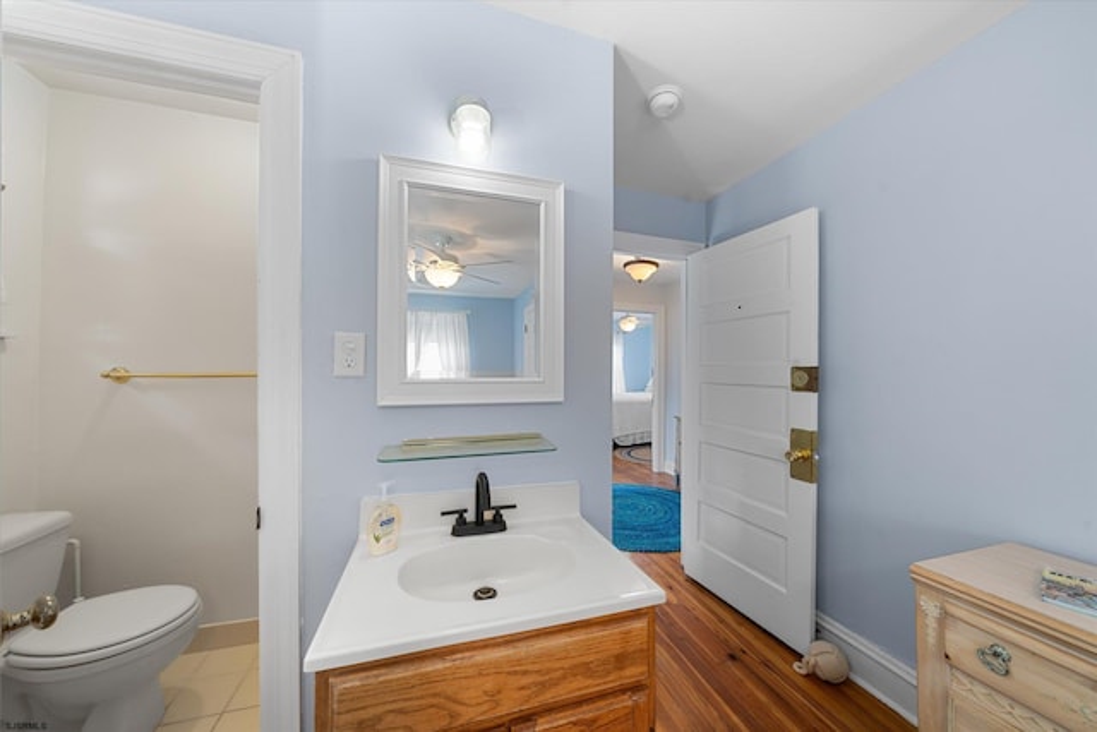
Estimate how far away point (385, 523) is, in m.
1.012
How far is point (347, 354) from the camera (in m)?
1.072
